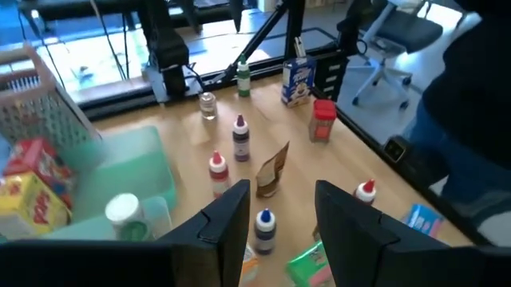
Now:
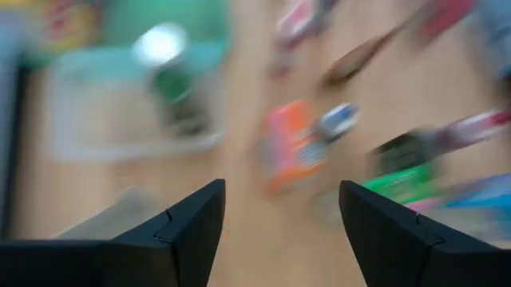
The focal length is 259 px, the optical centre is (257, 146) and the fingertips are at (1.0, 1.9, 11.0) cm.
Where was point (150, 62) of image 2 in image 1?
[115, 220]
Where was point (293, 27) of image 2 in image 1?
[218, 167]
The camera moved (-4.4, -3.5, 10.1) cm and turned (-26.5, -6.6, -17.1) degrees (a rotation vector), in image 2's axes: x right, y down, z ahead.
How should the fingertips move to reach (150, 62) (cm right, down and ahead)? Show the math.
Match in image 1: (115, 220)
Lens distortion: small
Without the rotation = (115, 220) rotated by (26.5, 6.6, 17.1) degrees = (153, 60)
Parallax in x = 153 - 150 = 3 px, too small to triangulate
Depth ≈ 26.3 cm
Right of the camera ≈ -11.0 cm
Down from the camera ≈ -8.6 cm
Offset = (right, down, depth) - fingertips = (-11.0, -8.6, 26.3) - (1.0, 1.9, 11.0) = (-12.0, -10.5, 15.3) cm
If I closed now, would that point be between the fingertips? no
